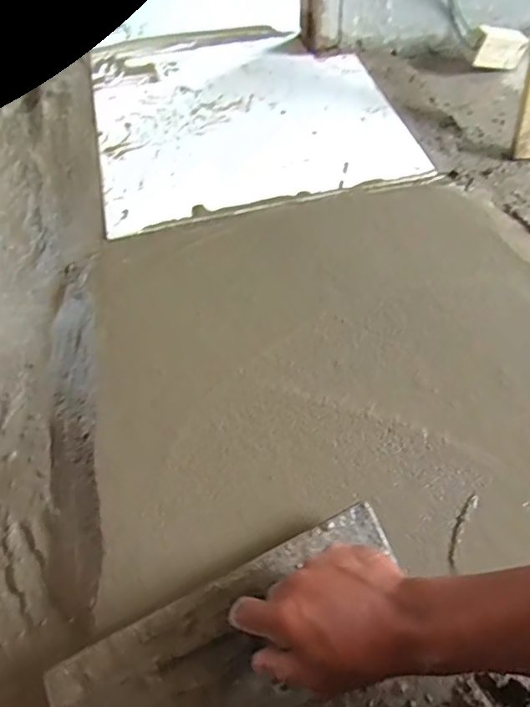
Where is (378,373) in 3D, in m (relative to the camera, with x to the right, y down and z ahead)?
(0.129, 0.023, 0.591)

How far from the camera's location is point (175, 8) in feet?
3.551

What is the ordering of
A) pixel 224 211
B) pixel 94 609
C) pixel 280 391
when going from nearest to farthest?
pixel 94 609 → pixel 280 391 → pixel 224 211

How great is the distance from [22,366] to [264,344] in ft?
1.016

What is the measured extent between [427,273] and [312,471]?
0.313 meters

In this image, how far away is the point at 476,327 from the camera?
0.618 metres

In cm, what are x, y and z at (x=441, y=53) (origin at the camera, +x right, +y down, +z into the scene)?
(34.6, -58.8, 101.0)

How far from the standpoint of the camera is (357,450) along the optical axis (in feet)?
1.758

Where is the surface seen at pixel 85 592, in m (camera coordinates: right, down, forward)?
(-0.166, 0.221, 0.477)

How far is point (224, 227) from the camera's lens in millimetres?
732

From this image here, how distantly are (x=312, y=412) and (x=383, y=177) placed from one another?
1.356 ft

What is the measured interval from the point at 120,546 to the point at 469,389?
39.9 centimetres

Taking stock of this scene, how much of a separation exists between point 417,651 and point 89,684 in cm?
25.7

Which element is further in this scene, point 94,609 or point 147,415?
point 147,415

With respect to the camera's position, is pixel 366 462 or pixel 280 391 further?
pixel 280 391

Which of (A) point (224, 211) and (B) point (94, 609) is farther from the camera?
(A) point (224, 211)

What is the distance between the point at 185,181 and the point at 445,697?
2.301 ft

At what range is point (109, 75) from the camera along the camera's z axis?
95.9cm

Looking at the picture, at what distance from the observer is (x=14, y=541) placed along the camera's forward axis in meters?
0.529

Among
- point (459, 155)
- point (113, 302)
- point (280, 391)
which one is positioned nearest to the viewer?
point (280, 391)

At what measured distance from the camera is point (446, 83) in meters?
0.973

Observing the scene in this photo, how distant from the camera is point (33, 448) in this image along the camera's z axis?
0.585 metres

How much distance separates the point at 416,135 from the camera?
0.833 metres
